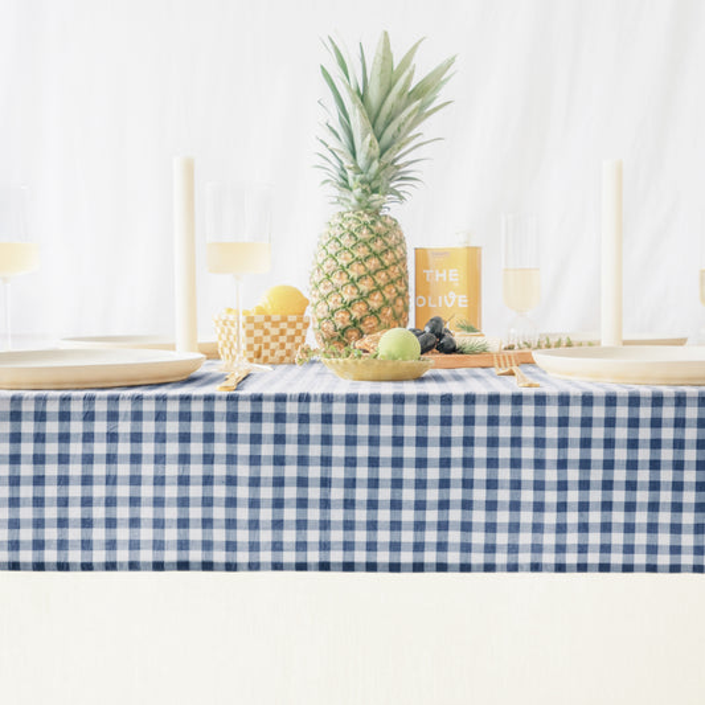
Input: To grasp the wine glass near column 238, row 241, what opening width is needed, in feet? Answer in a sentence.
Output: From the image, the width of the wine glass near column 238, row 241 is estimated at 0.3 feet.
Input: Measure the width of the ivory taper candle near column 184, row 255 from the image. Use feet. Answer in a sentence.
Output: The ivory taper candle near column 184, row 255 measures 0.1 feet across.
Input: So how far is the ivory taper candle near column 184, row 255 from the oval plate near column 378, row 369, in feet? Answer in a sentence.
Output: From the ivory taper candle near column 184, row 255 to the oval plate near column 378, row 369 it is 1.1 feet.
Input: What is the real-world size of the wine glass near column 238, row 241 at its longest, in feet? Answer in a sentence.
Output: End to end, the wine glass near column 238, row 241 spans about 0.8 feet.
